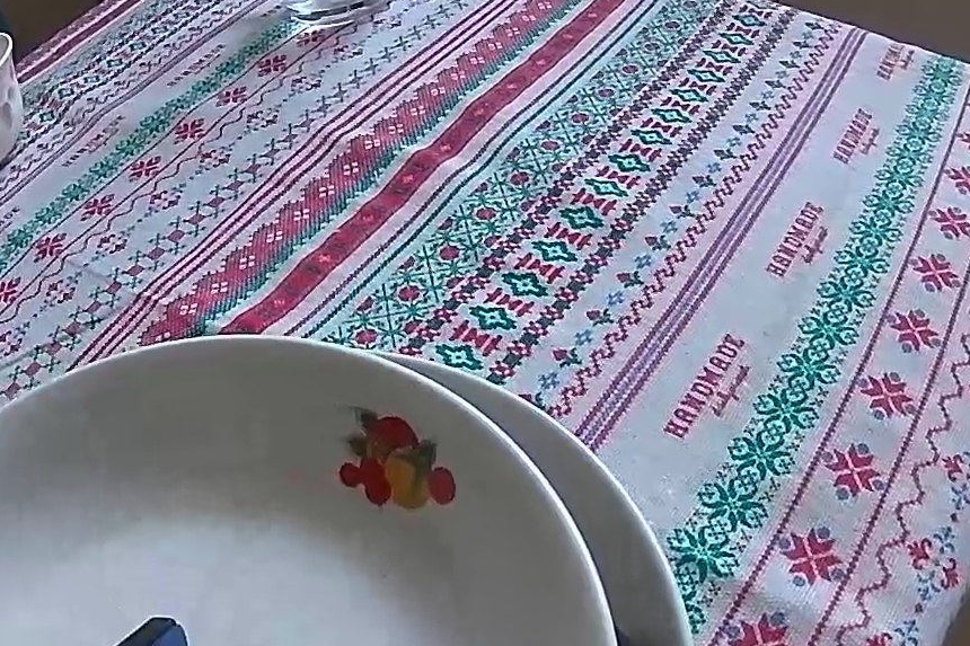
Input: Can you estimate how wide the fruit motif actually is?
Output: 1.5 centimetres
